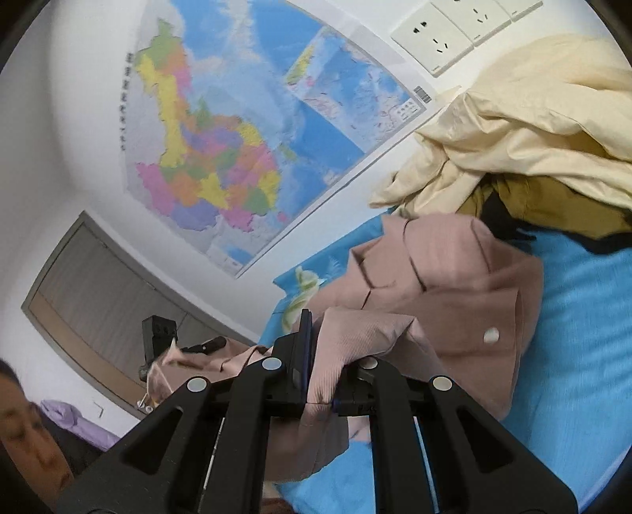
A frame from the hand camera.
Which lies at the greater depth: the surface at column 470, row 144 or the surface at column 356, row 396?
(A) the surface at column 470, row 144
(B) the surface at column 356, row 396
(A) the surface at column 470, row 144
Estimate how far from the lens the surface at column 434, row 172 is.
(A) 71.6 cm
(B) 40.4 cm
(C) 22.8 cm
(C) 22.8 cm
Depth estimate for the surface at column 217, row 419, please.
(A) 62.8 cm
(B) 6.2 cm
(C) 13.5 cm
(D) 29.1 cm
(B) 6.2 cm
